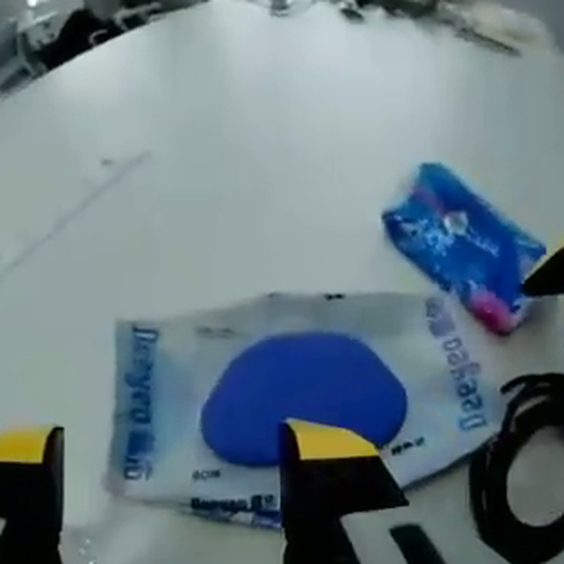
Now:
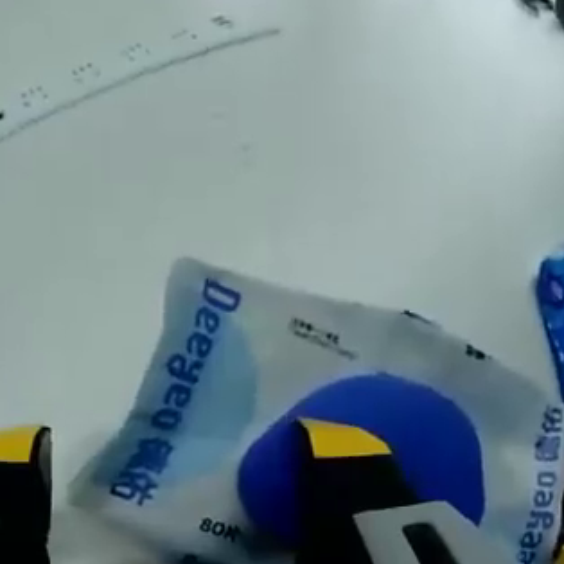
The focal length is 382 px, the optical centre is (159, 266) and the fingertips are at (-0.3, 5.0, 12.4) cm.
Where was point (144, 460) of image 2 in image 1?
[138, 447]
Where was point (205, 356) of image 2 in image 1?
[149, 370]
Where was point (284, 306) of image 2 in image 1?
[187, 324]
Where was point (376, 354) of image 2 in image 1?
[262, 327]
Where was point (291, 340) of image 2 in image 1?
[201, 341]
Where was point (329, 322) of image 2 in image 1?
[220, 322]
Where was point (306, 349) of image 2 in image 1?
[213, 343]
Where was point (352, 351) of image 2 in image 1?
[244, 331]
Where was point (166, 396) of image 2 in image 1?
[133, 400]
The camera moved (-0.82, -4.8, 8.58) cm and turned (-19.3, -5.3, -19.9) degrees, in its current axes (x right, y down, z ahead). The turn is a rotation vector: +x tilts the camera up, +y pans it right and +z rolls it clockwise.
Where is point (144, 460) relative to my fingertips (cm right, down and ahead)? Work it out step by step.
Same point in image 1: (138, 447)
Lens distortion: large, but it has little effect on this depth
Corrected for the turn = (138, 447) rotated by (19.3, 5.3, 19.9) degrees = (140, 298)
Shift in y = 298 - 460 = -162 px
Pixels from centre = 298 - 266 = 32 px
Depth = (focal length · move down - pixels from centre · move ahead) / shift = (382 · (-4.8) - 32 · 8.58) / (-162) = (-1833.6 - 274.56) / (-162) = -2108.16 / (-162) = 13.0 cm
Right of the camera ≈ -0.6 cm
Down from the camera ≈ 7.2 cm
From the fingertips = (right, down, depth) - fingertips = (-0.6, 7.2, 13.0) - (-0.3, 5.0, 12.4) = (-0.3, 2.2, 0.6) cm
Between the fingers? no
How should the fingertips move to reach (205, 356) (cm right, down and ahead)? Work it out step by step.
Same point in image 1: (149, 370)
Lens distortion: small
Corrected for the turn = (149, 370) rotated by (19.3, 5.3, 19.9) degrees = (172, 238)
Shift in y = 238 - 356 = -118 px
Pixels from centre = 238 - 266 = -28 px
Depth = (focal length · move down - pixels from centre · move ahead) / shift = (382 · (-4.8) - (-28) · 8.58) / (-118) = (-1833.6 - (-240.24)) / (-118) = -1593.36 / (-118) = 13.5 cm
Right of the camera = (x - centre x) · depth / focal length = (205 - 159) · 13.5 / 382 = 1.6 cm
Down from the camera = (y - centre y) · depth / focal length = (356 - 266) · 13.5 / 382 = 3.2 cm
From the fingertips = (right, down, depth) - fingertips = (1.6, 3.2, 13.5) - (-0.3, 5.0, 12.4) = (1.9, -1.8, 1.1) cm
Between the fingers? maybe
